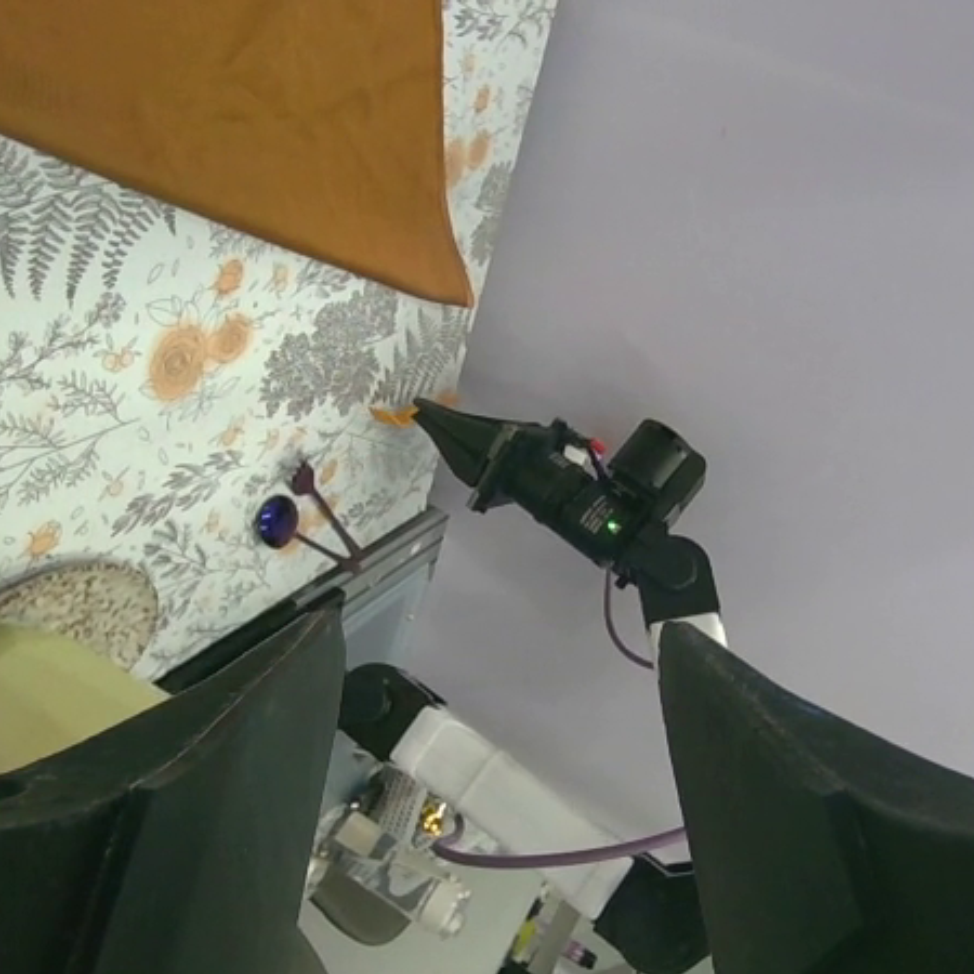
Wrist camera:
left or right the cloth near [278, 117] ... Left
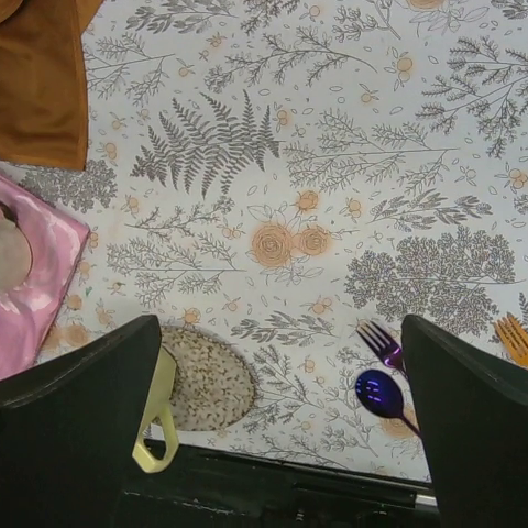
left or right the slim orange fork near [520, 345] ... Right
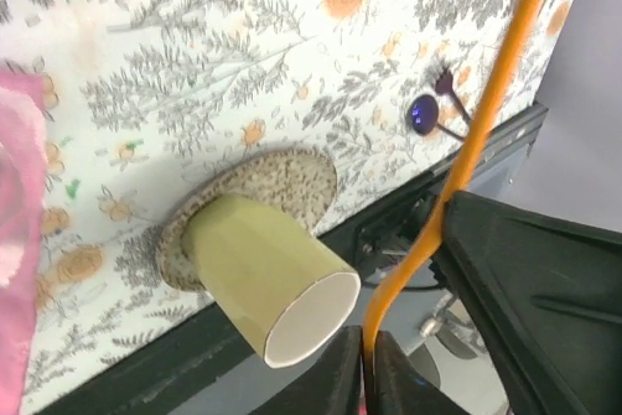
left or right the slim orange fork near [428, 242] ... Right
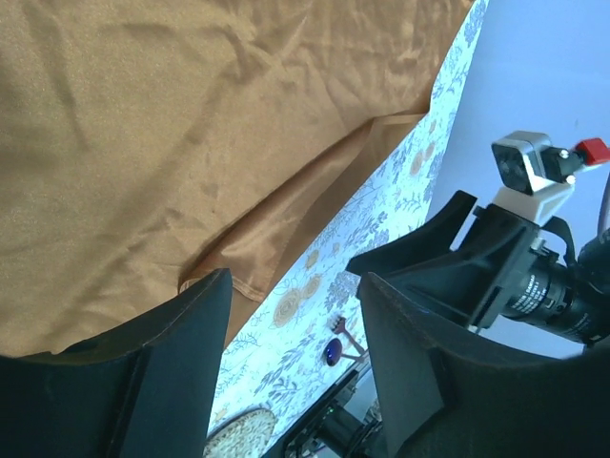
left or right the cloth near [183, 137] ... Left
